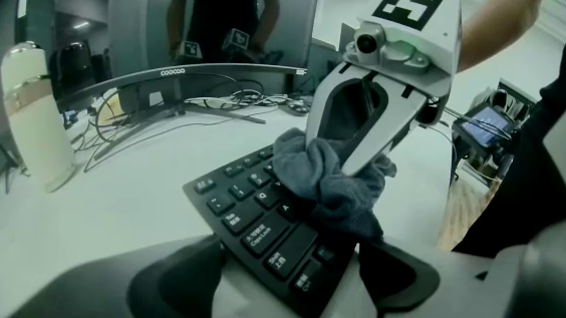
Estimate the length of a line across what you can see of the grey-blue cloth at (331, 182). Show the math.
True size ≈ 8.1 cm
Endpoints: (273, 164), (377, 197)
Apparent size = sqrt((377 - 273)^2 + (197 - 164)^2) = 109 px
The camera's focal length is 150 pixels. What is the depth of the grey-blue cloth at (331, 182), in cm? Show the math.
Depth = focal length * true size / apparent size = 150 * 8.1 / 109 = 11.1 cm
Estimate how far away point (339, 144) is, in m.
0.116
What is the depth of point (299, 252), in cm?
8.5
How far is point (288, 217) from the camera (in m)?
0.102
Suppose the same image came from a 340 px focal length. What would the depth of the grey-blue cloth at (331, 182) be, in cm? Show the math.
Depth = focal length * true size / apparent size = 340 * 8.1 / 109 = 25.3 cm
